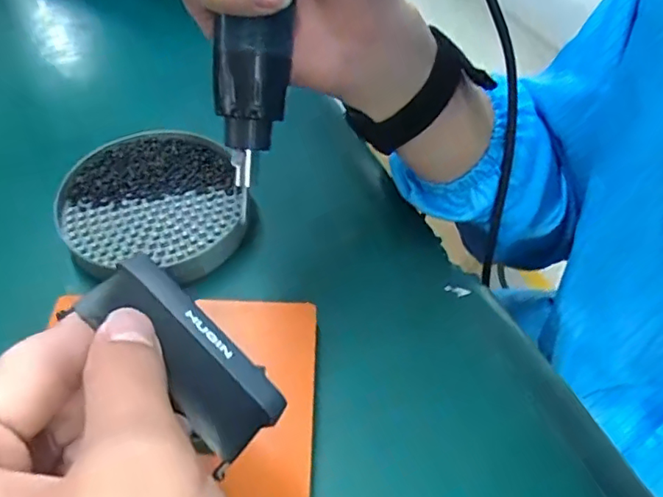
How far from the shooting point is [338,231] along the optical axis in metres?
0.365

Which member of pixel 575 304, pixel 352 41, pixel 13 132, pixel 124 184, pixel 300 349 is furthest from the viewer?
pixel 13 132

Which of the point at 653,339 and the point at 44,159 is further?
the point at 44,159

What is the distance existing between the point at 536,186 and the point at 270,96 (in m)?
0.195

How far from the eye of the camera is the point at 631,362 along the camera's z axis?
0.977ft

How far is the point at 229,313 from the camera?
0.965ft

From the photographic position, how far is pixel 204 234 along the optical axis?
0.337 metres

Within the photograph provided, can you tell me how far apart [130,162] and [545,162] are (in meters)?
0.267

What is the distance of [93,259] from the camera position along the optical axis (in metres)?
0.323

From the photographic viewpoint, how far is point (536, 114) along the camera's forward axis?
0.341 metres

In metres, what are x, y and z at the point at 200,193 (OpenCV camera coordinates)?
(-0.084, -0.035, 0.355)

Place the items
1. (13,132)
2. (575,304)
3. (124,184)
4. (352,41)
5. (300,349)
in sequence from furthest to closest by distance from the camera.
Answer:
(13,132) > (124,184) > (575,304) > (300,349) > (352,41)

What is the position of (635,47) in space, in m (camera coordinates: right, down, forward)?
(0.155, -0.102, 0.280)

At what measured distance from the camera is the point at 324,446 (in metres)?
0.269

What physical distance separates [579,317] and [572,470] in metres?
0.087

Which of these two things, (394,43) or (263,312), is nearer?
(394,43)

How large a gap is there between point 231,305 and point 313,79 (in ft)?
0.413

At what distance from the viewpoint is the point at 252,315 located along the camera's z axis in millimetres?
293

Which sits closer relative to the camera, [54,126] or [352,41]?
[352,41]

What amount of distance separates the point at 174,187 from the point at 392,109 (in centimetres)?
15.6

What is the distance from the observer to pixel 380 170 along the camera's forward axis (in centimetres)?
39.4

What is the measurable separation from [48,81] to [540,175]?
569 millimetres

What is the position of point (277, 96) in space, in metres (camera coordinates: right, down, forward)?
(-0.023, -0.065, 0.235)
